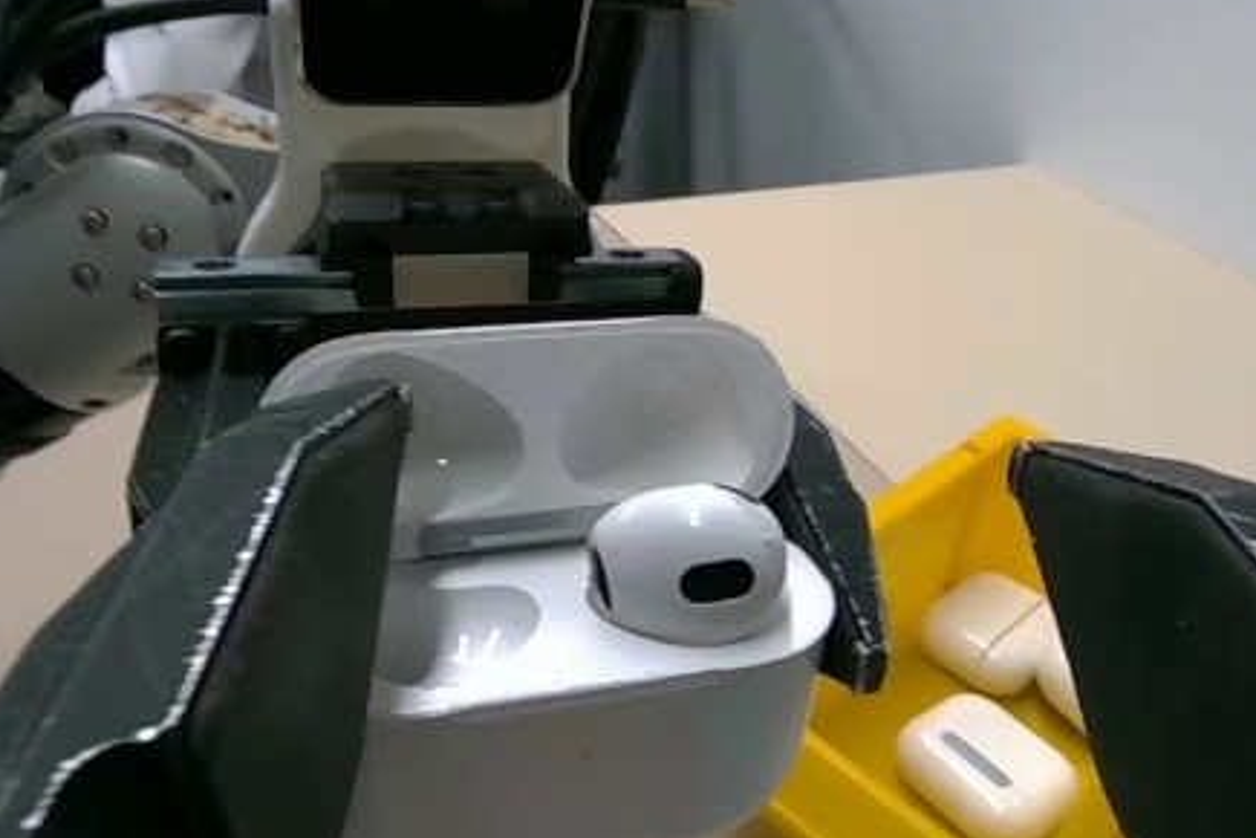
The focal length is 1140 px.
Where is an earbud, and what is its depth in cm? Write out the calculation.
Position in the image: (685, 562)
Edge pixels: (590, 564), (786, 564)
Apparent span = 786 - 590 = 196 px
Actual span ≈ 1.9 cm
Depth = focal length * actual span / apparent span = 1140 * 1.9 / 196 = 11.1 cm
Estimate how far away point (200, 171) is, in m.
0.234
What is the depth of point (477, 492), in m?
0.124
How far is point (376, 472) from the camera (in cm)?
8.8
